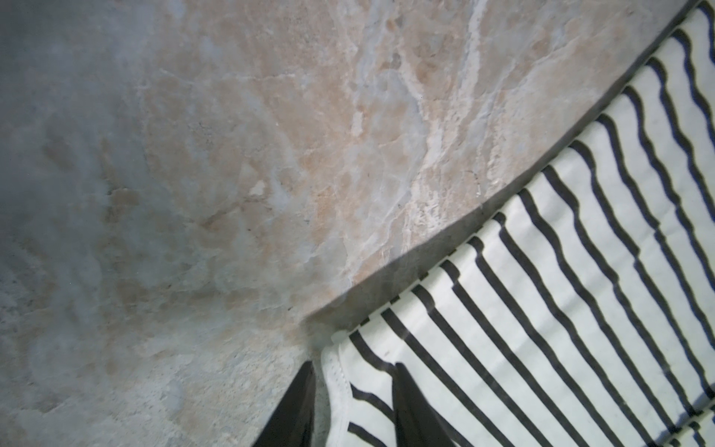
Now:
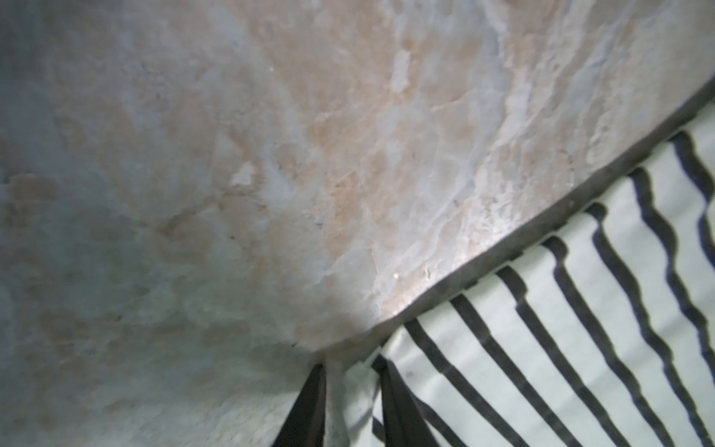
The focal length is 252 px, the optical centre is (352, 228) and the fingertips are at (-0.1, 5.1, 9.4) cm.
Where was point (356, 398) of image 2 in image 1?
[331, 357]
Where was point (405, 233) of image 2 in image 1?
[366, 227]
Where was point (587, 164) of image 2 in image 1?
[488, 179]
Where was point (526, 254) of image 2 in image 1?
[458, 250]
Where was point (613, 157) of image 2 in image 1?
[506, 175]
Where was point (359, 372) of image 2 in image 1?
[338, 337]
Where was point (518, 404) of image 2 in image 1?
[460, 365]
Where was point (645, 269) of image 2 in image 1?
[540, 259]
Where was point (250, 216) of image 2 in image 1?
[261, 215]
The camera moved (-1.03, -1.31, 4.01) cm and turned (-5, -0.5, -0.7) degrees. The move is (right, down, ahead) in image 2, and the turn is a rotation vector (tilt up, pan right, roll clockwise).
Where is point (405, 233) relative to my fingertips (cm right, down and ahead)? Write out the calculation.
Same point in image 1: (366, 227)
Lens distortion: small
With the camera's turn undone = (366, 227) rotated by (5, 0.5, 0.7) degrees = (368, 205)
Parallax in x = 368 - 405 = -37 px
Pixels from centre = 368 - 352 = 16 px
Depth = (focal length * move right - pixels from centre * move ahead) / parallax = (252 * (-1.03) - 16 * 4.01) / (-37) = (-259.56 - 64.16) / (-37) = -323.72 / (-37) = 8.7 cm
Right of the camera = (x - centre x) * depth / focal length = (405 - 352) * 8.7 / 252 = 1.8 cm
Down from the camera = (y - centre y) * depth / focal length = (233 - 228) * 8.7 / 252 = 0.2 cm
From the fingertips = (right, down, depth) - fingertips = (1.8, 0.2, 8.7) - (-0.1, 5.1, 9.4) = (1.9, -4.9, -0.7) cm
Between the fingers? no
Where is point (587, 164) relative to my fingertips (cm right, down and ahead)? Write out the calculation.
Same point in image 1: (488, 179)
Lens distortion: small
With the camera's turn undone = (488, 179) rotated by (5, 0.5, 0.7) degrees = (494, 157)
Parallax in x = 494 - 587 = -93 px
Pixels from centre = 494 - 352 = 142 px
Depth = (focal length * move right - pixels from centre * move ahead) / parallax = (252 * (-1.03) - 142 * 4.01) / (-93) = (-259.56 - 569.42) / (-93) = -828.98 / (-93) = 8.9 cm
Right of the camera = (x - centre x) * depth / focal length = (587 - 352) * 8.9 / 252 = 8.3 cm
Down from the camera = (y - centre y) * depth / focal length = (164 - 228) * 8.9 / 252 = -2.3 cm
From the fingertips = (right, down, depth) - fingertips = (8.3, -2.3, 8.9) - (-0.1, 5.1, 9.4) = (8.4, -7.4, -0.5) cm
Between the fingers? no
